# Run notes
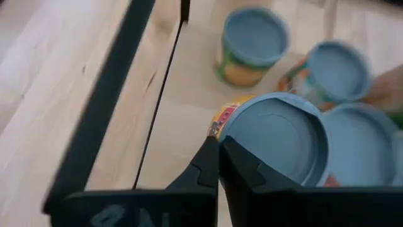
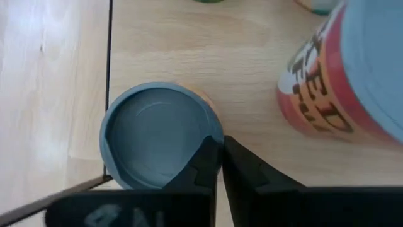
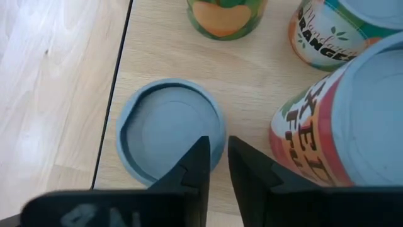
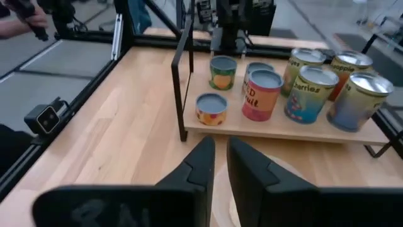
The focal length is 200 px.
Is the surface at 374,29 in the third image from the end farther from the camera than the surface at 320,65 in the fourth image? Nope.
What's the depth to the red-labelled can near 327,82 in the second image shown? About 0.065 m.
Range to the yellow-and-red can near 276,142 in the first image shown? About 0.114 m.
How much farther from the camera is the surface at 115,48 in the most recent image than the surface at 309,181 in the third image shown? 0.597 m.
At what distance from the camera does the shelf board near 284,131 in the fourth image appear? About 0.402 m.
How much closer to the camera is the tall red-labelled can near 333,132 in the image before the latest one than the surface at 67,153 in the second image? 0.143 m.
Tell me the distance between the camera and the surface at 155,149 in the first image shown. About 0.207 m.
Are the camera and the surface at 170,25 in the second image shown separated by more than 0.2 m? Nope.
